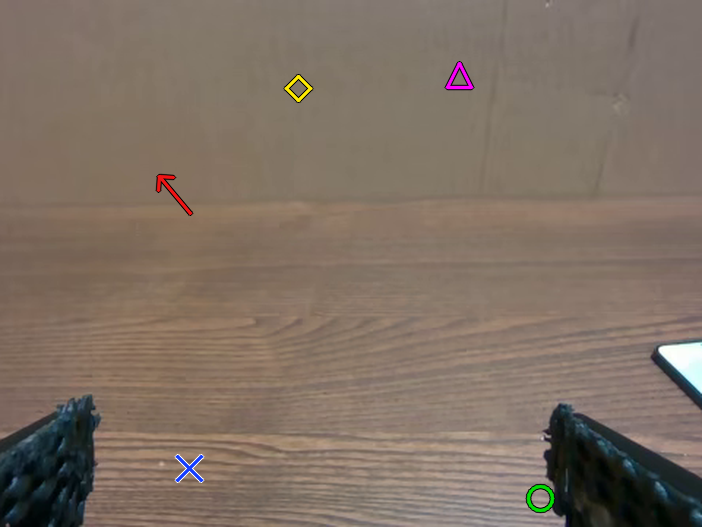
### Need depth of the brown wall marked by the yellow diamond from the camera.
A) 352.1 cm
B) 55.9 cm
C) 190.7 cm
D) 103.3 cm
B

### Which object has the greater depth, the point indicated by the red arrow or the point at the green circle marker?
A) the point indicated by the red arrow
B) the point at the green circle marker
A

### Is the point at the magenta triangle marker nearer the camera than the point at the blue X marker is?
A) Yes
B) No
B

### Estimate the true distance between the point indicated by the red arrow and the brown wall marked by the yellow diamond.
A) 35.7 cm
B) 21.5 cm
B

